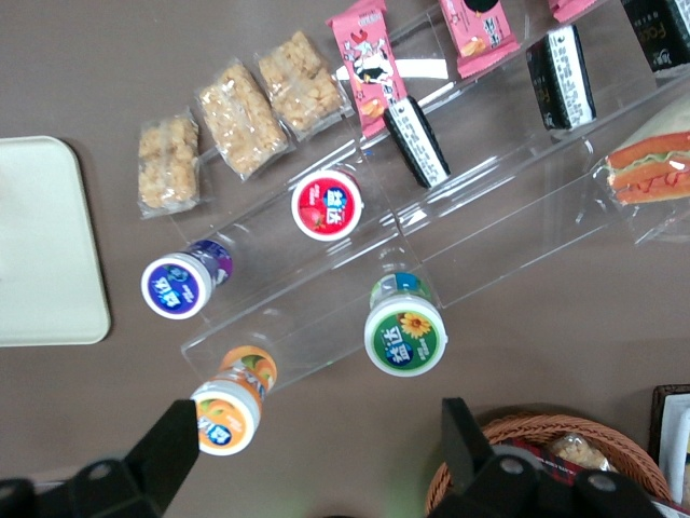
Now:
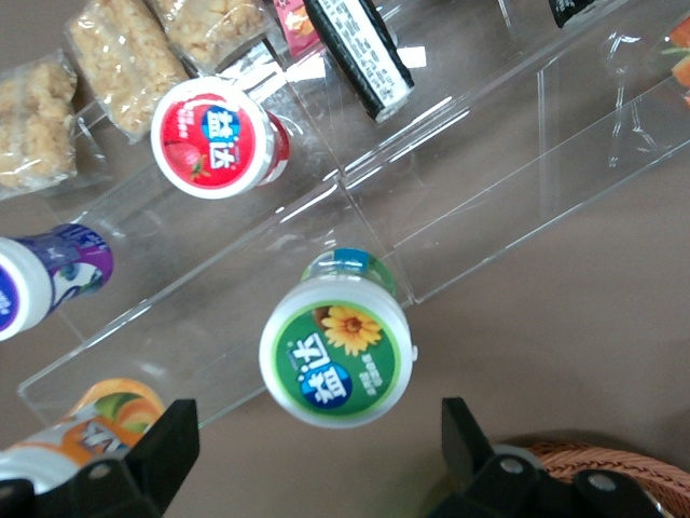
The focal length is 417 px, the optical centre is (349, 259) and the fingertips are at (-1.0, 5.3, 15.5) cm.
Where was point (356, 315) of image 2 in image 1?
[418, 317]
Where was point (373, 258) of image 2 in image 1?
[419, 279]
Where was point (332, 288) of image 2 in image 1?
[406, 303]
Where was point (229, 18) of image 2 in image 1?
[321, 103]
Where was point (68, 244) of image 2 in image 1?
[212, 256]
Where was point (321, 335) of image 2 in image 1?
[399, 327]
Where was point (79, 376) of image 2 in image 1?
[220, 343]
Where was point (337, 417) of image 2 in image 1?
[404, 370]
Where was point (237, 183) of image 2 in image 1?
[341, 233]
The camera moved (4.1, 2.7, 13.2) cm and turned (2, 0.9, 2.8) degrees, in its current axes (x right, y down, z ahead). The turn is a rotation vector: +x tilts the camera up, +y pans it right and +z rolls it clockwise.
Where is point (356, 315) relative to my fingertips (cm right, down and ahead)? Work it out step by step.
Match in image 1: (418, 317)
Lens distortion: small
With the camera's turn undone = (418, 317) rotated by (-2, -0.9, -2.8) degrees = (415, 328)
Shift in x = 415 - 356 = 59 px
Pixels from centre = 415 - 349 = 66 px
Depth = (focal length * move right - pixels from centre * move ahead) / shift = (417 * 4.1 - 66 * 13.2) / 59 = (1709.7 - 871.2) / 59 = 838.5 / 59 = 14.2 cm
Right of the camera = (x - centre x) * depth / focal length = (356 - 349) * 14.2 / 417 = 0.2 cm
Down from the camera = (y - centre y) * depth / focal length = (315 - 259) * 14.2 / 417 = 1.9 cm
Offset = (right, down, depth) - fingertips = (0.2, 1.9, 14.2) - (-1.0, 5.3, 15.5) = (1.2, -3.4, -1.3) cm
Between the fingers? no
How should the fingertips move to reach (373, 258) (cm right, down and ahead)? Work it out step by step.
Match in image 1: (419, 279)
Lens distortion: small
With the camera's turn undone = (419, 279) rotated by (-2, -0.9, -2.8) degrees = (414, 290)
Shift in x = 414 - 373 = 41 px
Pixels from centre = 414 - 349 = 65 px
Depth = (focal length * move right - pixels from centre * move ahead) / shift = (417 * 4.1 - 65 * 13.2) / 41 = (1709.7 - 858) / 41 = 851.7 / 41 = 20.8 cm
Right of the camera = (x - centre x) * depth / focal length = (373 - 349) * 20.8 / 417 = 1.2 cm
Down from the camera = (y - centre y) * depth / focal length = (258 - 259) * 20.8 / 417 = 0.0 cm
Offset = (right, down, depth) - fingertips = (1.2, 0.0, 20.8) - (-1.0, 5.3, 15.5) = (2.2, -5.3, 5.3) cm
Between the fingers? no
